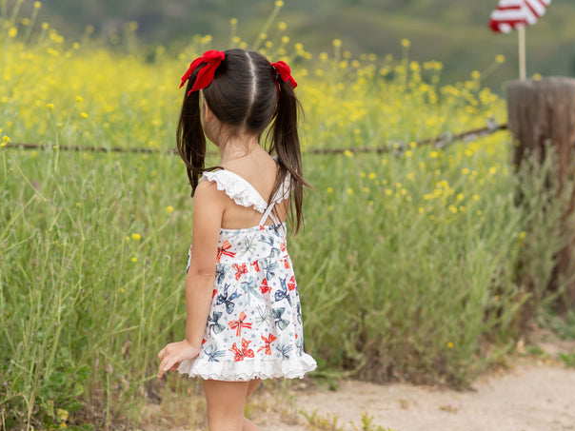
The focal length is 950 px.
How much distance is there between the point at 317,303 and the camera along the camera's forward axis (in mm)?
5106

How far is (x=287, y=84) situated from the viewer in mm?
3032

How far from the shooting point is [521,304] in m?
6.05

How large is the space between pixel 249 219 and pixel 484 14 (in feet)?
207

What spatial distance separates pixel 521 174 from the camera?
6.07 metres

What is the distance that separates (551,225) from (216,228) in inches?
147

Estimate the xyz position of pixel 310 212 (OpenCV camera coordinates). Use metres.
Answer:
(0.13, -0.02, 5.29)

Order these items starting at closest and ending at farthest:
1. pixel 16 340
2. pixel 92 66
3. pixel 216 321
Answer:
pixel 216 321
pixel 16 340
pixel 92 66

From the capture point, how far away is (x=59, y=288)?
365 cm

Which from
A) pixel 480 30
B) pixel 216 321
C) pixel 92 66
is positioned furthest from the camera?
pixel 480 30

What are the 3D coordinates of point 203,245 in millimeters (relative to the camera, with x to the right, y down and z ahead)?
(-250, 91, 2827)

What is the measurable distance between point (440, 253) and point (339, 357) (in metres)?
0.81

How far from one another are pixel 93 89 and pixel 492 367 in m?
3.79

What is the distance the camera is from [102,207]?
3952 mm

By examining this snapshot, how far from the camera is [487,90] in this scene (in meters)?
6.92

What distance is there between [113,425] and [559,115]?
3.57m

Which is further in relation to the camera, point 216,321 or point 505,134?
point 505,134

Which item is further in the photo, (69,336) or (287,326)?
(69,336)

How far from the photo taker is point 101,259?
153 inches

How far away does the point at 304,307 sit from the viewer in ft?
16.6

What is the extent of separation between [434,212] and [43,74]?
2.86 meters

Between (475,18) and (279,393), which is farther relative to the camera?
(475,18)

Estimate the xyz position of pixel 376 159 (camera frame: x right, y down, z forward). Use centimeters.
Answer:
(54, -34, 575)
